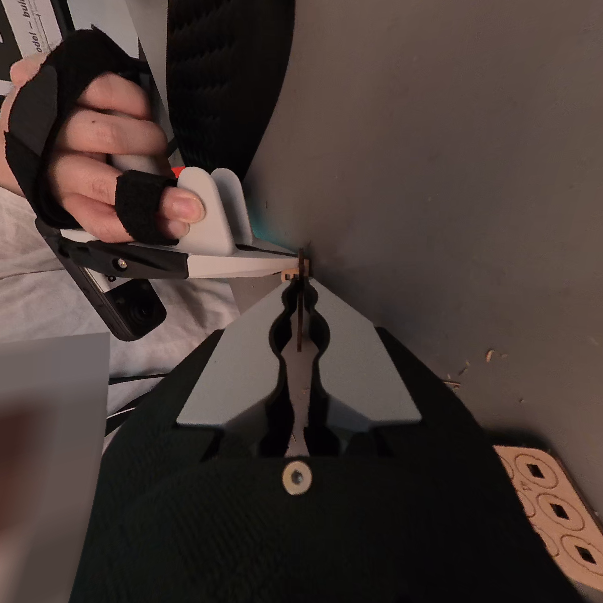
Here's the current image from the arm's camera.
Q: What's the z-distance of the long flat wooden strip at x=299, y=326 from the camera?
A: Roughly 17.2 centimeters.
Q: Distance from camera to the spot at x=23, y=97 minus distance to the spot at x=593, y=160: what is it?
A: Roughly 5.9 centimeters.
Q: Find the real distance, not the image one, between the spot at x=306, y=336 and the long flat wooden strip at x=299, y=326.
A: Roughly 1.6 centimeters.
